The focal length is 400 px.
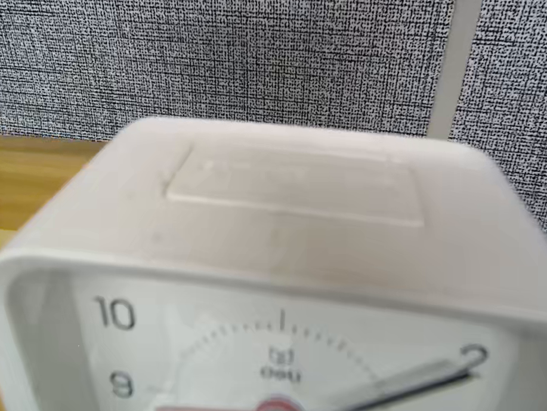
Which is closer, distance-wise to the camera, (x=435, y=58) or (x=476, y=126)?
(x=435, y=58)

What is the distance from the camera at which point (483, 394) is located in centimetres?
5.7

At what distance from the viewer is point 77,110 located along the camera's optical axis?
0.49 meters

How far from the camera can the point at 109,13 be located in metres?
0.43

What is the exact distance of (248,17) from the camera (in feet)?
1.30

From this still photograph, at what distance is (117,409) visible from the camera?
0.221 feet

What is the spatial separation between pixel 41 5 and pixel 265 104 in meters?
0.28

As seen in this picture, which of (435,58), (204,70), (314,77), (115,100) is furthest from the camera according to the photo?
(115,100)

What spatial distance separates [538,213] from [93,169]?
500mm

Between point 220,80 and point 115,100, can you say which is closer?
point 220,80

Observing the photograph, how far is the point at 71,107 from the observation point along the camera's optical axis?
488 mm

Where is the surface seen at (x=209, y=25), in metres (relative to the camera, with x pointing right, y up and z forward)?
(-0.069, 0.180, 0.410)

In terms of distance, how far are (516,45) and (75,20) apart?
0.46 metres

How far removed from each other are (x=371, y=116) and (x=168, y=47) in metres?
0.23

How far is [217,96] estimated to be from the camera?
1.459ft

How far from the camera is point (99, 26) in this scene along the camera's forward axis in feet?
1.43

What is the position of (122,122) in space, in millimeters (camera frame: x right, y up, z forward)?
(-186, 97, 486)

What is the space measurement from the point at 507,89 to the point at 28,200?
0.41 m

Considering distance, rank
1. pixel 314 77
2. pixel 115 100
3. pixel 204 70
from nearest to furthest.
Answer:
pixel 314 77 < pixel 204 70 < pixel 115 100

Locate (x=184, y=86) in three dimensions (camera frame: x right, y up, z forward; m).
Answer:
(-0.103, 0.128, 0.448)

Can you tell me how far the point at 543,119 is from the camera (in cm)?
39.2

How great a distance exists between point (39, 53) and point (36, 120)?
8.4 cm
